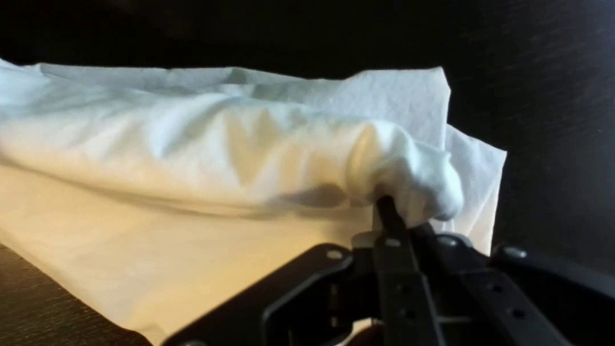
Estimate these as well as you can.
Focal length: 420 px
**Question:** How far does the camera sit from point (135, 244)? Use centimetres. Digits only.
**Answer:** 21.8

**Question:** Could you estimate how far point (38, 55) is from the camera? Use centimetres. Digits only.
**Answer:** 21.5

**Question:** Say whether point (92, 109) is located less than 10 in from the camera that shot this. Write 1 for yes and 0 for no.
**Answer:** 1

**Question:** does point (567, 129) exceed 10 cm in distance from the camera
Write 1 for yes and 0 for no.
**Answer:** 1

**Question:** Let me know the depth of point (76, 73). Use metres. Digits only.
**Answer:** 0.216

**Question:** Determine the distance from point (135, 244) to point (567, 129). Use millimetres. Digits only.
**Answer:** 281

